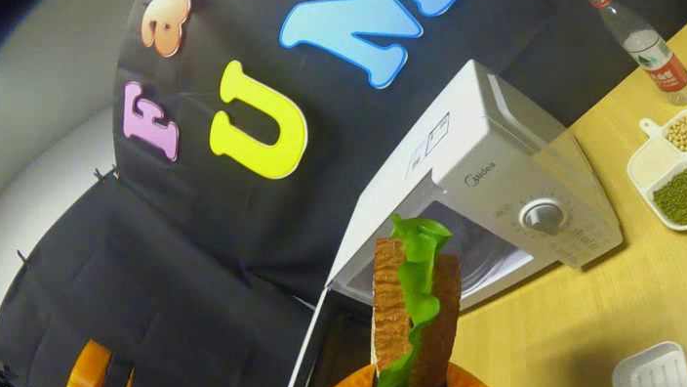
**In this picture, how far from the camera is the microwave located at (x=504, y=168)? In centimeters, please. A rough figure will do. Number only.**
24

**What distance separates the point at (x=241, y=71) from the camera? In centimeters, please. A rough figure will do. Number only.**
66

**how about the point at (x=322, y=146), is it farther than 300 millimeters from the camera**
Yes.

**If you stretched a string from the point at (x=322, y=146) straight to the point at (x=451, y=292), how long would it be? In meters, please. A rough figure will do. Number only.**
0.63

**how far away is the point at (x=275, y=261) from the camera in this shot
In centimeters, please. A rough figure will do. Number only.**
96

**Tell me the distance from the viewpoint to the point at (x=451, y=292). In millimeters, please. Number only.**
104

